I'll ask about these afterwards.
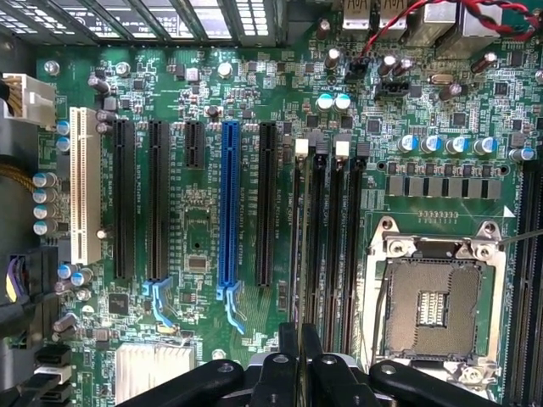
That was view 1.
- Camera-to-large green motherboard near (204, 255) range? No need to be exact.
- The large green motherboard near (204, 255) lies at roughly 20 cm from the camera.
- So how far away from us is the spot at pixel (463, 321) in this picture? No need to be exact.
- The spot at pixel (463, 321) is at a depth of 19 cm.
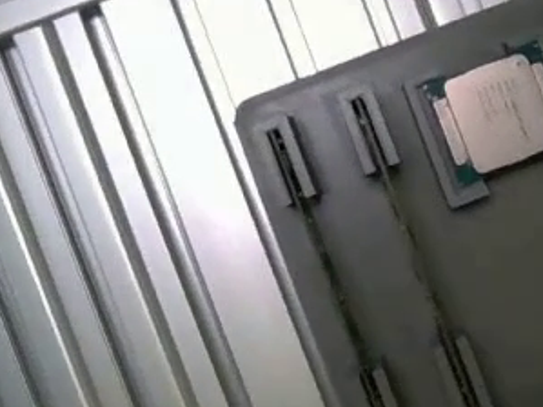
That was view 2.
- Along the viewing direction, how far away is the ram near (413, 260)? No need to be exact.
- In this image, the depth of the ram near (413, 260) is roughly 30 cm.
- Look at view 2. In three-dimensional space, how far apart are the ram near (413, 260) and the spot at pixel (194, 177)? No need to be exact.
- From the ram near (413, 260) to the spot at pixel (194, 177) it is 10 cm.
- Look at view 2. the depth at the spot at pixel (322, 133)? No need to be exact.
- Along the camera's viewing axis, the spot at pixel (322, 133) is 31 cm out.
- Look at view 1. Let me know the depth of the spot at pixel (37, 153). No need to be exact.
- The spot at pixel (37, 153) appears at a camera distance of 20 cm.
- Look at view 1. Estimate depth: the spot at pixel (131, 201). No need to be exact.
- From the lens, the spot at pixel (131, 201) is about 19 cm away.
